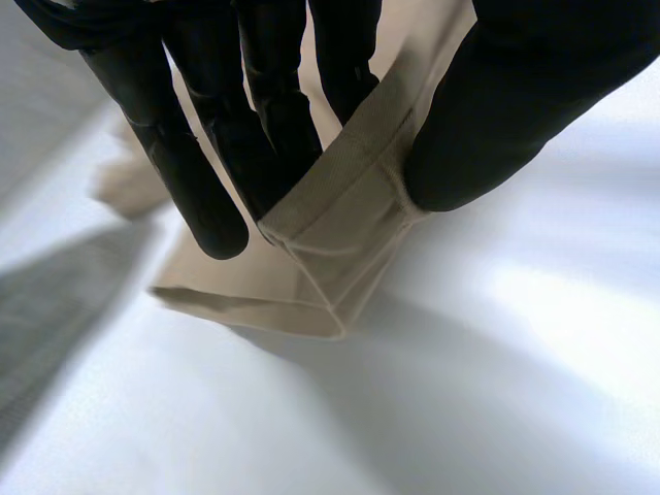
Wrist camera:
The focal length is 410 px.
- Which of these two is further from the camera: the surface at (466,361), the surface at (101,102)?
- The surface at (101,102).
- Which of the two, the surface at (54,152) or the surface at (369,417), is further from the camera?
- The surface at (54,152).
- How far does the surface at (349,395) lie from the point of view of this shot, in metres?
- Around 0.25 meters.
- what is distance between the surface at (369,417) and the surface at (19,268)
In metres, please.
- Around 0.41 meters.
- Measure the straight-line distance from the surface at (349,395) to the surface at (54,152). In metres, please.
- Around 0.66 meters.
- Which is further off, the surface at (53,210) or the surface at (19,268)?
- The surface at (53,210).
